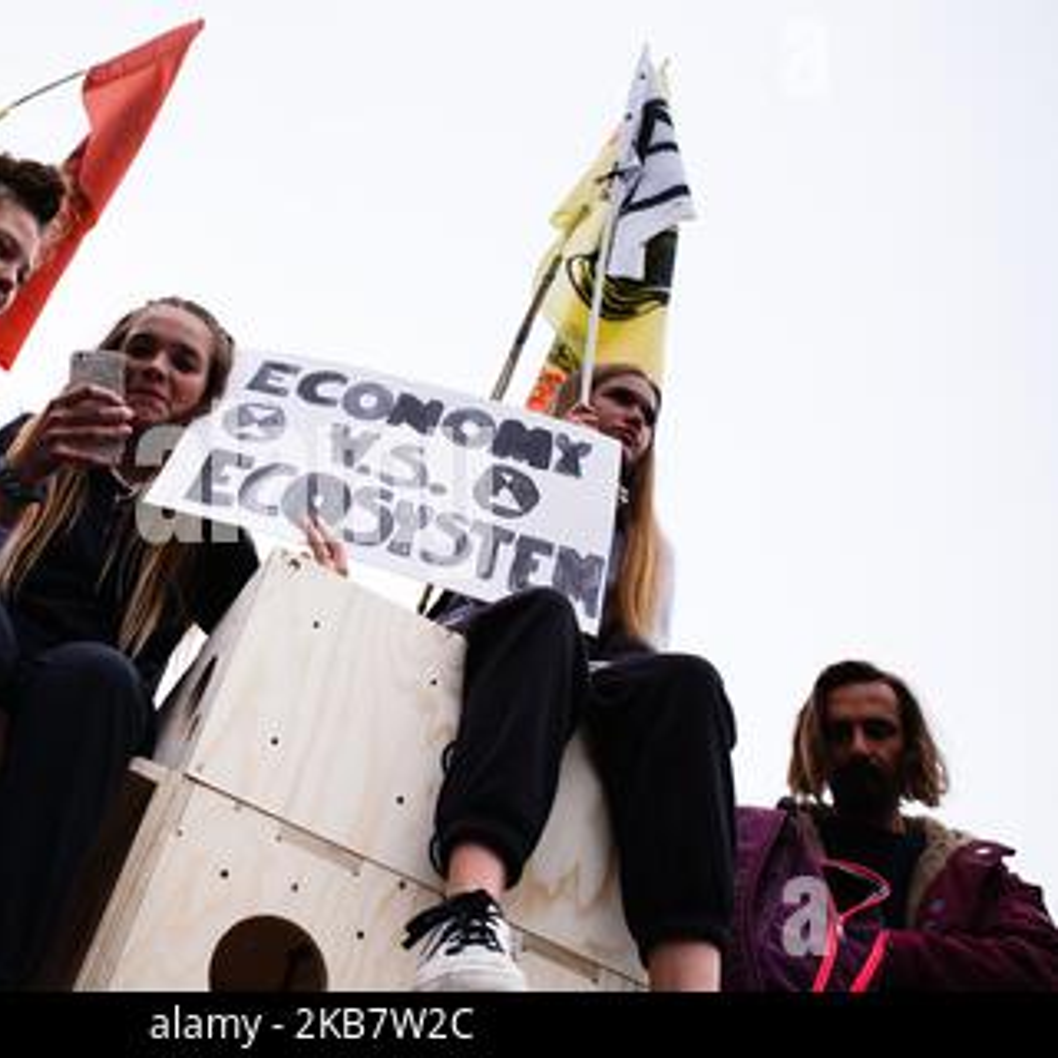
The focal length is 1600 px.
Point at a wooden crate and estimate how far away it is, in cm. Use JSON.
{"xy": [269, 910], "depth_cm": 184.3}
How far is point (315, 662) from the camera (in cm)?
204.2
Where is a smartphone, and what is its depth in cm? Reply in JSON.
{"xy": [100, 378], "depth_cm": 211.2}
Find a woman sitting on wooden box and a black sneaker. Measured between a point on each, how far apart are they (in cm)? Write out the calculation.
Woman sitting on wooden box: at (4, 656), depth ≈ 192.3 cm
Black sneaker: at (464, 947), depth ≈ 172.0 cm
Difference in the image plane ≈ 61.2 cm
Depth difference = 192.3 - 172.0 = 20.3 cm
Total distance = √(difference in the image plane² + depth difference²) = √(61.2² + 20.3²) = 64.5 cm
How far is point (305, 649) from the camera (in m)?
2.048
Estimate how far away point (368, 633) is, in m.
2.095
